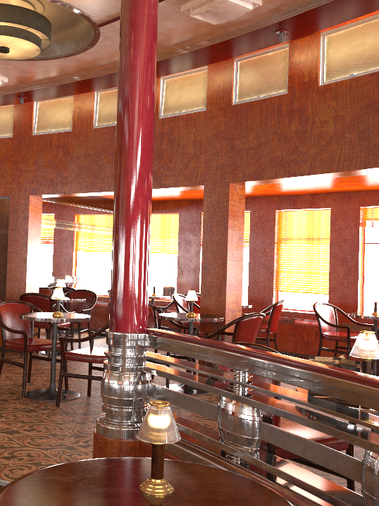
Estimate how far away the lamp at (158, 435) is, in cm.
181.7
